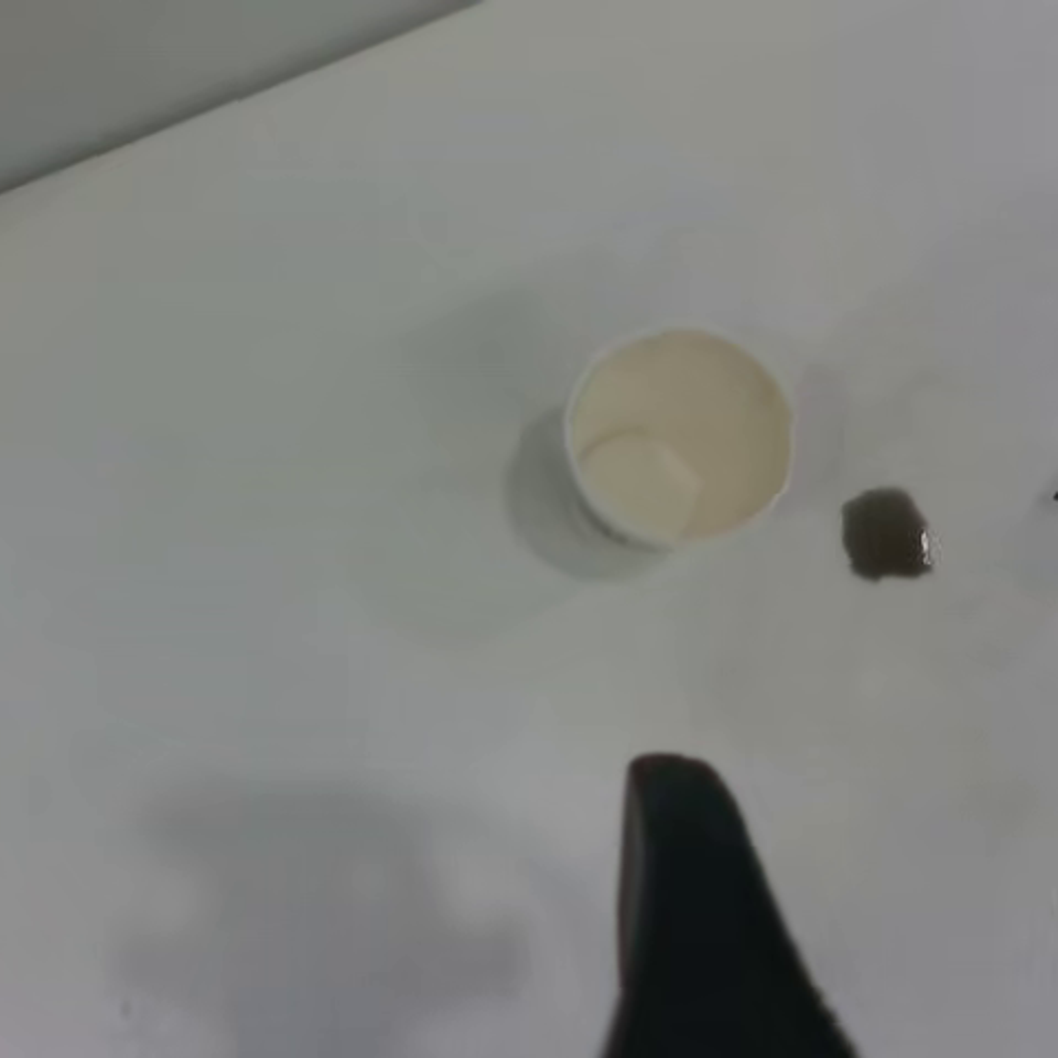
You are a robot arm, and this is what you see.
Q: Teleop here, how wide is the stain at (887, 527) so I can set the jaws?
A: 1.5 in
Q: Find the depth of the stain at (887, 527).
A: The camera is 24.7 in from the stain at (887, 527).
